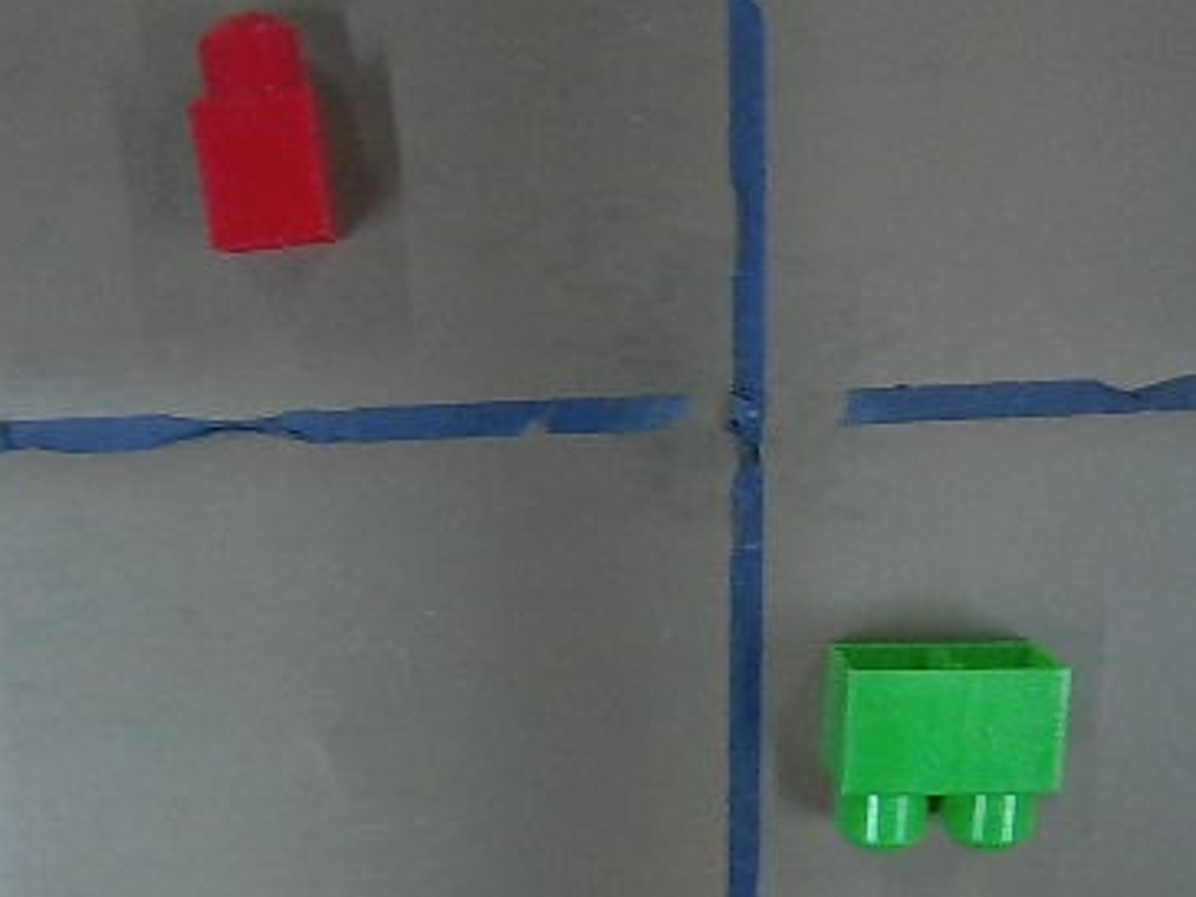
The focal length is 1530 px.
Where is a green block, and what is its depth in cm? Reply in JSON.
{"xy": [934, 727], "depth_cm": 42.9}
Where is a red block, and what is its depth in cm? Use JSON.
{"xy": [257, 113], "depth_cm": 38.5}
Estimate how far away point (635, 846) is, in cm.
47.1
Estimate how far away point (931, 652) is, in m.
0.453
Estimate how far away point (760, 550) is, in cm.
44.9
